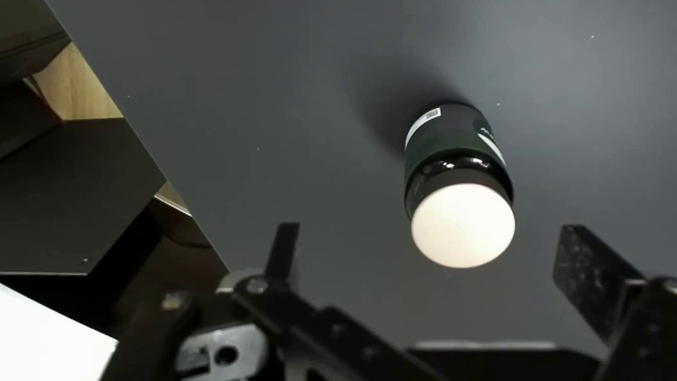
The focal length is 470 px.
Input: How far from the camera would you say pixel (184, 363) is?
Output: 9.9 cm
Input: Please tell me the depth of pixel (382, 211) as seen from the camera.
Output: 39.8 cm
Input: Which is further into the scene, pixel (542, 10) or pixel (266, 313)?
Output: pixel (542, 10)
